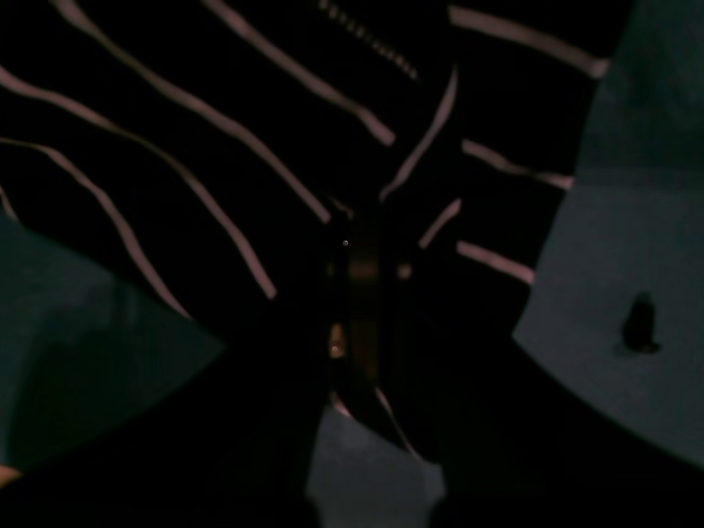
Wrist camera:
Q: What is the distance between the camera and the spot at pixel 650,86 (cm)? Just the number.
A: 9.1
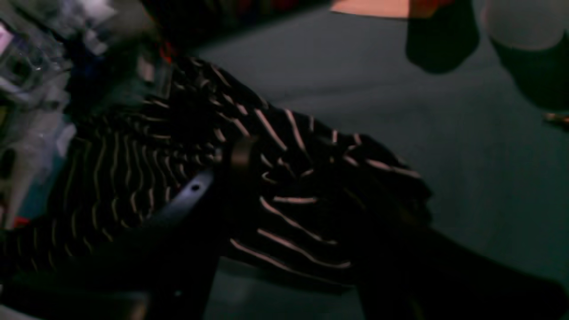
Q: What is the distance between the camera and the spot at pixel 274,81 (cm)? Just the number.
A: 32.0
